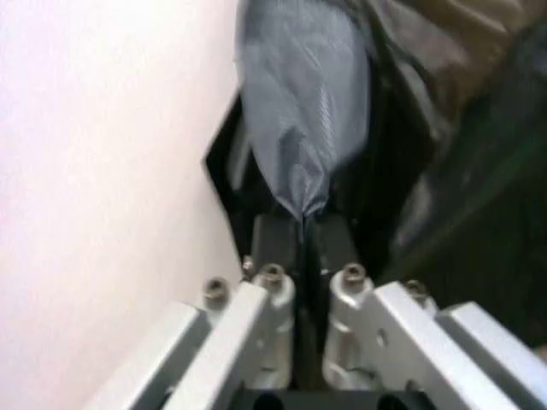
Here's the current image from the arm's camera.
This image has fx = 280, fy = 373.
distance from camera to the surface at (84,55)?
Roughly 209 mm.

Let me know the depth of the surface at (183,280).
I'd estimate 255 mm.

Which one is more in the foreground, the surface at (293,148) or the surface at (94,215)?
Should be the surface at (293,148).

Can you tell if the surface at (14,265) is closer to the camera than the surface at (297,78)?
No

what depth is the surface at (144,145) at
That's 233 mm.

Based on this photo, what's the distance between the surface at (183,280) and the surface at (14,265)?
Just about 120 mm.

